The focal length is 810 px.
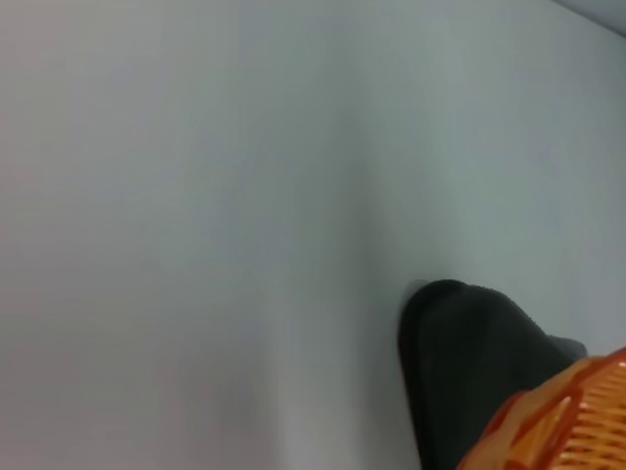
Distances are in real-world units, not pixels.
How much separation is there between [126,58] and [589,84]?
41.5cm

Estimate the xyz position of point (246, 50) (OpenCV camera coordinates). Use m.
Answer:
(-0.029, -0.080, 0.350)

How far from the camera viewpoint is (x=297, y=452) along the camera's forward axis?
13.02 inches

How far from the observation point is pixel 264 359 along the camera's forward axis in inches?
12.87

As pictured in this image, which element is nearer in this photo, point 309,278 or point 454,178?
point 309,278

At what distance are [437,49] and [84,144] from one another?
0.823ft

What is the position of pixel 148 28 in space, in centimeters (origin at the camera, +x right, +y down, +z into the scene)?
(-6.4, -8.0, 31.3)

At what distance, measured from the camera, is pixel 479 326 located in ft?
1.297

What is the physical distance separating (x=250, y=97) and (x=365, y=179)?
0.079 m

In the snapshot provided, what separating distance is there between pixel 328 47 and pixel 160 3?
0.101 meters

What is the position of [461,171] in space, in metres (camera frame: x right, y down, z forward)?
(0.084, -0.036, 0.462)

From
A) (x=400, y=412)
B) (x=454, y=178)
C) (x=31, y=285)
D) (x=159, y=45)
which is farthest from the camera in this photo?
(x=454, y=178)

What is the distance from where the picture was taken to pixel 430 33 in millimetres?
467

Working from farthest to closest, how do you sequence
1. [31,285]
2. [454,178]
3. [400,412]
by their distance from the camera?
[454,178] > [400,412] > [31,285]

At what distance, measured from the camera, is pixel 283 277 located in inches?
13.48

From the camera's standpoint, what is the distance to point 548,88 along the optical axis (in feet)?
1.843

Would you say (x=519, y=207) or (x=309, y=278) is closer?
(x=309, y=278)

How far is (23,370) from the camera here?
259mm

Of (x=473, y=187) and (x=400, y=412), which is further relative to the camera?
(x=473, y=187)

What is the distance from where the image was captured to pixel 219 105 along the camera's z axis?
33.2cm

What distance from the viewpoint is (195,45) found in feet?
1.078

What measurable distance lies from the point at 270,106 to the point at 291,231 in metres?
0.056

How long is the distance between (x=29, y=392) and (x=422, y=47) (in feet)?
0.967
